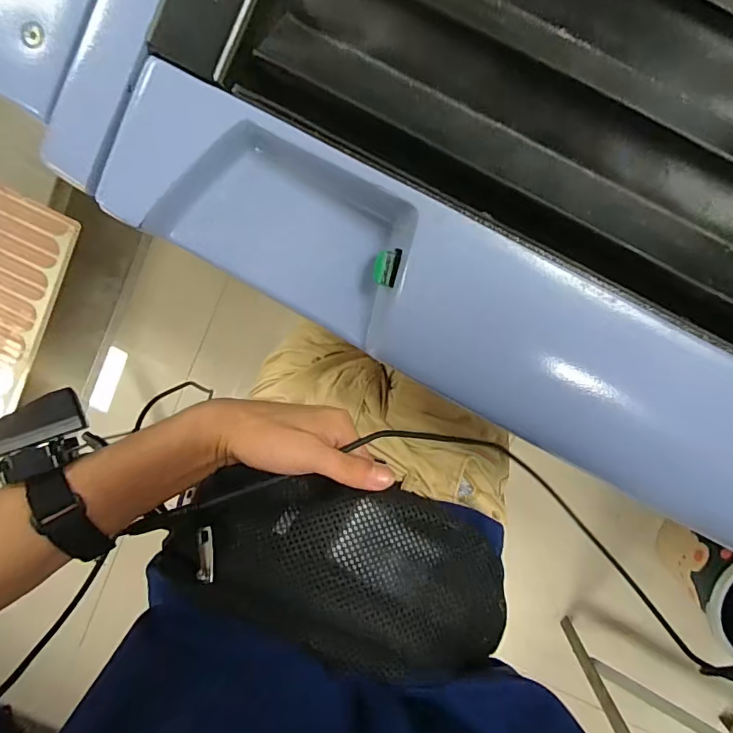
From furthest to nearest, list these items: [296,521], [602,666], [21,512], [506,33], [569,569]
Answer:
[569,569] > [602,666] > [296,521] > [21,512] > [506,33]

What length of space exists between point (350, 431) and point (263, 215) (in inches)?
6.68

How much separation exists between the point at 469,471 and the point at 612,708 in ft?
2.91

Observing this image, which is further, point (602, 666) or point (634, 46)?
point (602, 666)

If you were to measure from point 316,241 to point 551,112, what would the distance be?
5.21 inches

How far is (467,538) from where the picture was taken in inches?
13.64

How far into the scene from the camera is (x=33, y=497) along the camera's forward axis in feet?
0.95

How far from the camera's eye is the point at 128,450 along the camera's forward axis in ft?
1.01

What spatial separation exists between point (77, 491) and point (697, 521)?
0.36m

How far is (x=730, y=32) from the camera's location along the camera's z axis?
0.691 ft

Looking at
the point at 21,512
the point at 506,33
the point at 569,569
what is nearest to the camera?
the point at 506,33

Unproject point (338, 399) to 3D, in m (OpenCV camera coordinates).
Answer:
(-0.026, 0.031, 0.453)

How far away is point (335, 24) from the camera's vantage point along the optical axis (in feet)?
0.77

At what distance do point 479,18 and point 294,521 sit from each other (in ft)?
1.03

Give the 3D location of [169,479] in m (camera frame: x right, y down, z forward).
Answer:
(-0.132, 0.075, 0.323)

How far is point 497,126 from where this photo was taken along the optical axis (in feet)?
0.78

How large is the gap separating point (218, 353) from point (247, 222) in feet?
3.32

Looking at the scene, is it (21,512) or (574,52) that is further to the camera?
(21,512)

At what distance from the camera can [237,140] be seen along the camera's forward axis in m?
0.24

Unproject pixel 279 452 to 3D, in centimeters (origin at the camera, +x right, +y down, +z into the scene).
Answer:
(-5.8, 5.7, 32.0)

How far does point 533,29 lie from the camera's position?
0.22 m

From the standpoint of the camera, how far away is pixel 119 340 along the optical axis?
116.2cm

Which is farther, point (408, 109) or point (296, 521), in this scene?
point (296, 521)
